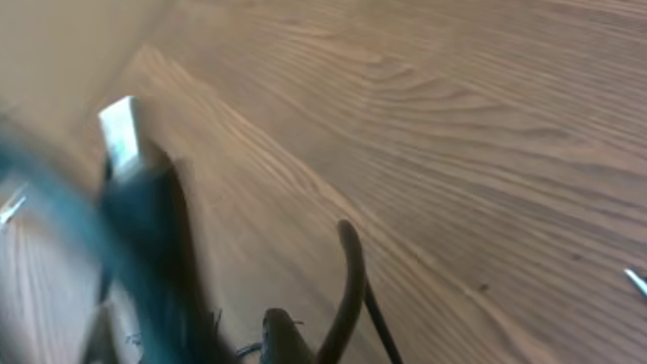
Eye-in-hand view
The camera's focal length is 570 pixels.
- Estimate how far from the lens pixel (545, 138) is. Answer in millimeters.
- Around 396 millimeters.
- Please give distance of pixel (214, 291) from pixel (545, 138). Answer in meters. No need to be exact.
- Best guess: 0.30 meters.
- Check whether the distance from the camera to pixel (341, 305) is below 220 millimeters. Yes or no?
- No
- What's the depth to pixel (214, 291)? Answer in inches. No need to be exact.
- Maybe 20 inches.
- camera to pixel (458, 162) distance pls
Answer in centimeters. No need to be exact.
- I'd say 43 centimeters.
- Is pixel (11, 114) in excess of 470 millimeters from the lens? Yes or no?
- Yes
